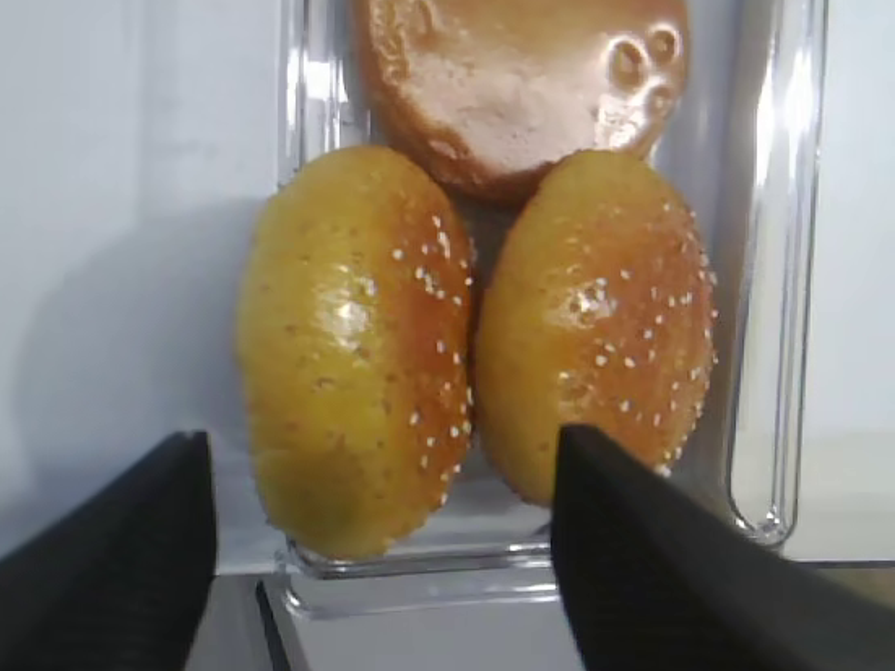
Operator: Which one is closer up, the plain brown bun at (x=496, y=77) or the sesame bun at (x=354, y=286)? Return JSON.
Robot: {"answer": "sesame bun"}
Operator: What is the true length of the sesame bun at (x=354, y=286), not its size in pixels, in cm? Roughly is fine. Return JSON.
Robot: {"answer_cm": 9}
